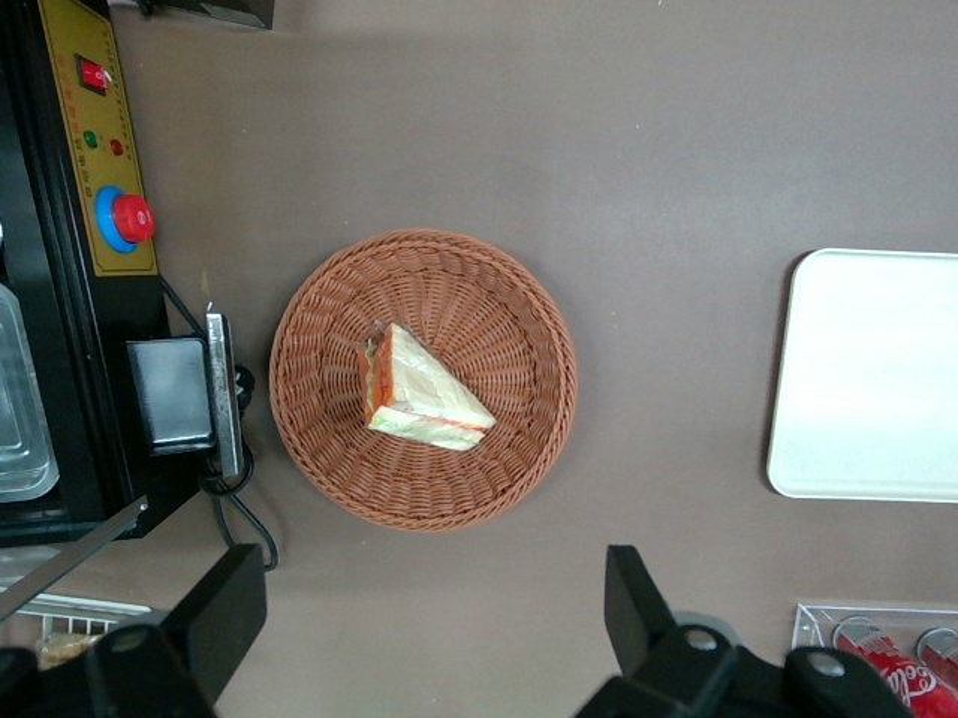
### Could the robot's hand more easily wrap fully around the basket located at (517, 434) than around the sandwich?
no

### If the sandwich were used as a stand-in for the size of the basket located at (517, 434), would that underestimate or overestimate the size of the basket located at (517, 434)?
underestimate

